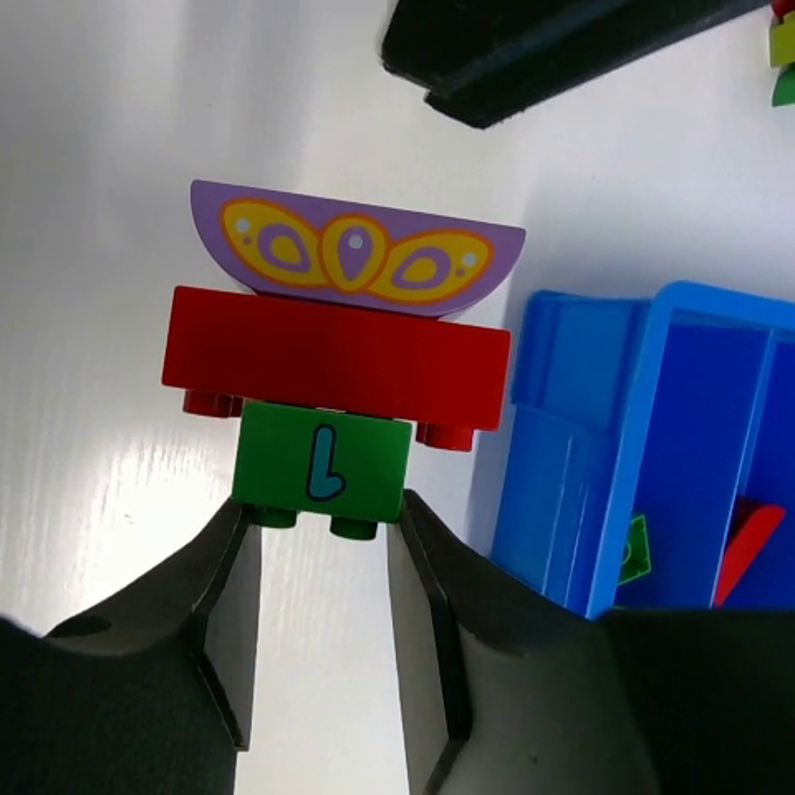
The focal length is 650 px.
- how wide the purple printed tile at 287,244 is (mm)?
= 18
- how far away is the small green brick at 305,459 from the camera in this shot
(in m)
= 0.119
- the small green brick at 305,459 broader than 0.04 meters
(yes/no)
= no
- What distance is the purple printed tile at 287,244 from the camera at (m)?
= 0.119
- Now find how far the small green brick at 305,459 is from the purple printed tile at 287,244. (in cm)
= 3.9
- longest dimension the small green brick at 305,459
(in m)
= 0.031
